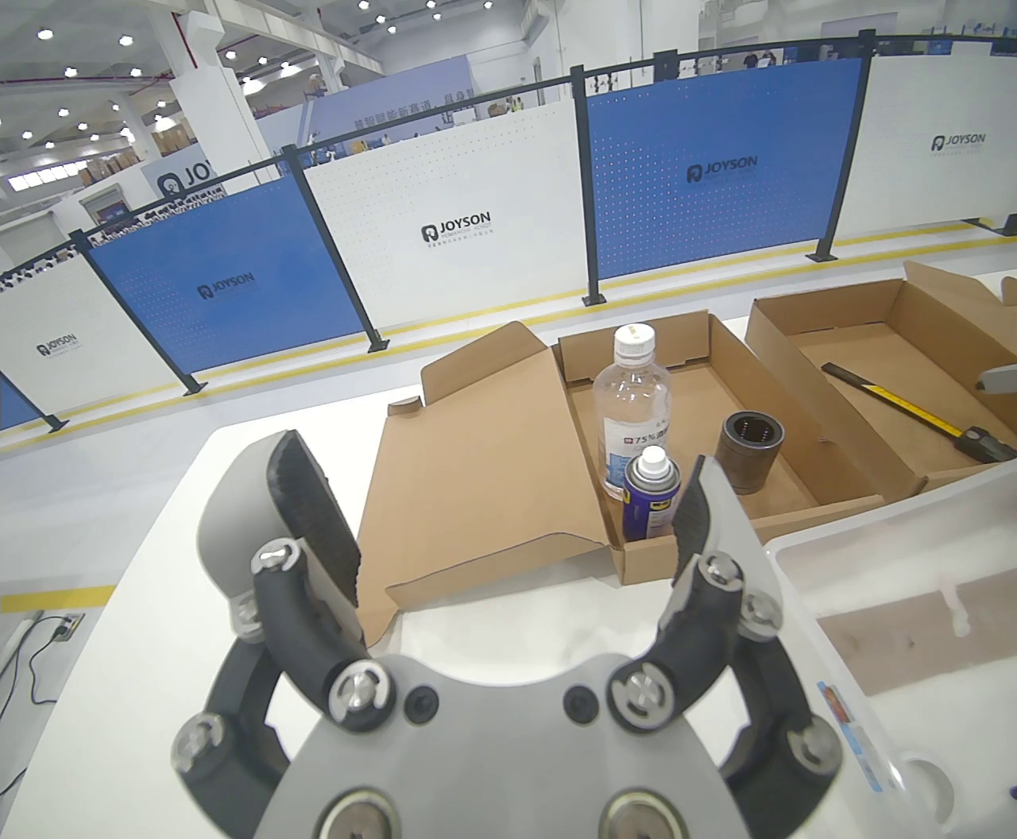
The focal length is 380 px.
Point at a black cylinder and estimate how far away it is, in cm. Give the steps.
Location: (750, 441)
Opposite edges: (719, 440), (772, 462)
Size in the image = √((772 - 719)² + (462 - 440)²) = 57 px
Actual size ≈ 4.9 cm
Depth = focal length × actual size / size in the image = 380 × 4.9 / 57 = 32.7 cm
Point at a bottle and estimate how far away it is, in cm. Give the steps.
Location: (630, 392)
Opposite edges: (598, 413), (670, 408)
Size in the image = √((670 - 598)² + (413 - 408)²) = 72 px
Actual size ≈ 5.9 cm
Depth = focal length × actual size / size in the image = 380 × 5.9 / 72 = 31.1 cm
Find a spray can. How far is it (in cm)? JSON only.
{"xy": [651, 476], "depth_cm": 29.3}
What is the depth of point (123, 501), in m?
1.795
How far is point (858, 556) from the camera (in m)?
0.293
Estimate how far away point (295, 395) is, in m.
2.269
